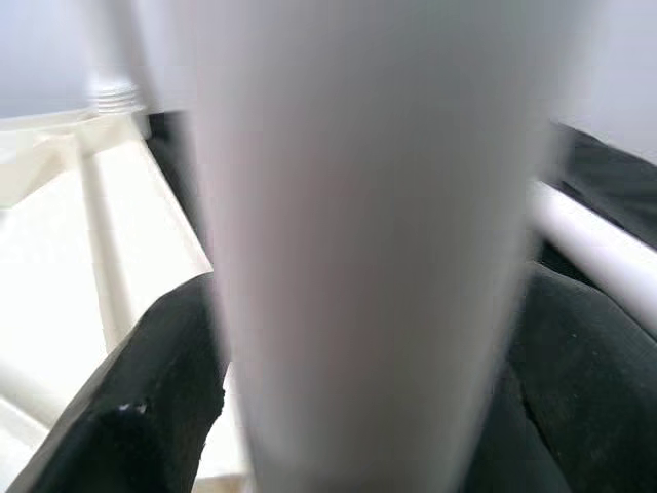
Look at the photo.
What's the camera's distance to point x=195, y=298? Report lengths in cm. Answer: 6.8 centimeters
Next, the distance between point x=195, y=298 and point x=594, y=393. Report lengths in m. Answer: 0.063 meters
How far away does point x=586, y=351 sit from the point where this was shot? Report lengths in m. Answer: 0.062 meters
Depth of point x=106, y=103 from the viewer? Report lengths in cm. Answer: 48.4 centimeters
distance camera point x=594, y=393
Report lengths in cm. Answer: 6.0 centimeters
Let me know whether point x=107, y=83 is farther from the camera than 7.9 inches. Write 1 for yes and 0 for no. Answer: 1
